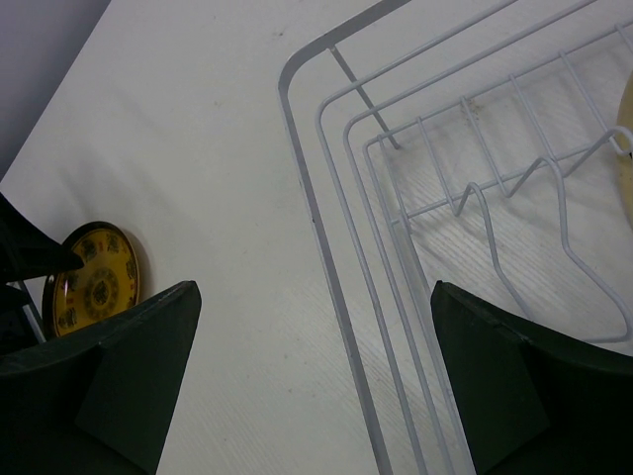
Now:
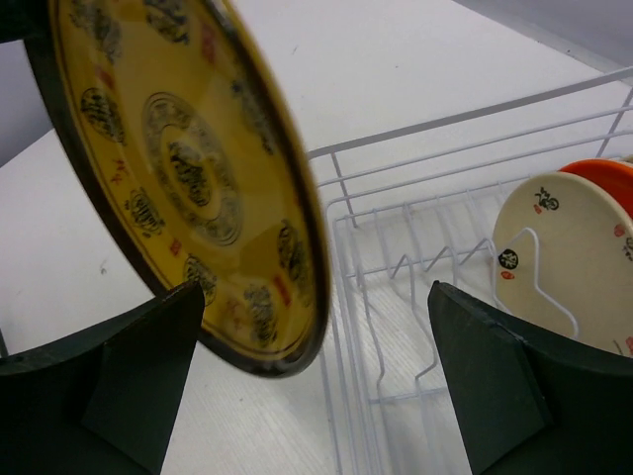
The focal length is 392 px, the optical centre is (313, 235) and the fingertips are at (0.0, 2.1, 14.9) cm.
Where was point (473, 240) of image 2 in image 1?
[579, 133]
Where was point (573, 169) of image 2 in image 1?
out of view
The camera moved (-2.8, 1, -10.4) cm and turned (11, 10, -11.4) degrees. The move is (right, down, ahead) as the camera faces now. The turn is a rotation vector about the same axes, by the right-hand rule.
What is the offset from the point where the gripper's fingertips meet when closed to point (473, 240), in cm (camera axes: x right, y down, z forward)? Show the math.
Same point in image 1: (579, 133)
Lens distortion: too large to triangulate
Depth by eye: about 37.0 cm
Right of the camera: about 15.3 cm
Down from the camera: about 0.5 cm
From the fingertips = (right, down, depth) - fingertips = (15.3, 0.5, 37.0) - (0.0, 2.1, 14.9) = (15.3, -1.6, 22.1) cm
Between the fingers? no
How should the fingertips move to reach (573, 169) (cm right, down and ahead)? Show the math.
Same point in image 1: out of view, so can't triangulate
Depth by eye: about 26.3 cm
Right of the camera: about 17.7 cm
Down from the camera: about -4.5 cm
From the fingertips = (right, down, depth) - fingertips = (17.7, -4.5, 26.3) - (0.0, 2.1, 14.9) = (17.7, -6.6, 11.4) cm
Between the fingers? no
